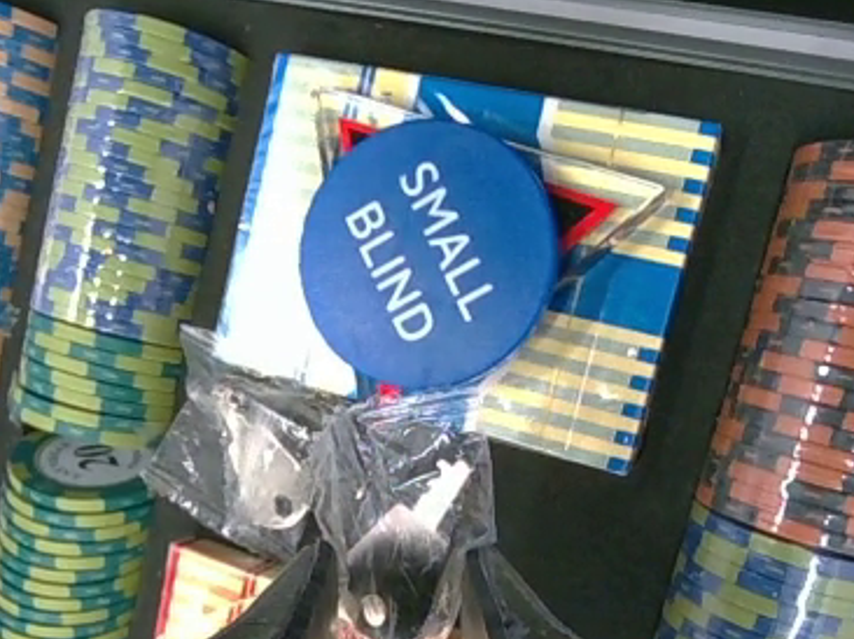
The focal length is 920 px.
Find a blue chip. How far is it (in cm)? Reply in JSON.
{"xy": [430, 232], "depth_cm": 16.4}
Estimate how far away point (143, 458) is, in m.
0.22
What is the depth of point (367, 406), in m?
0.14
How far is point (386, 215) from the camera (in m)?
0.17
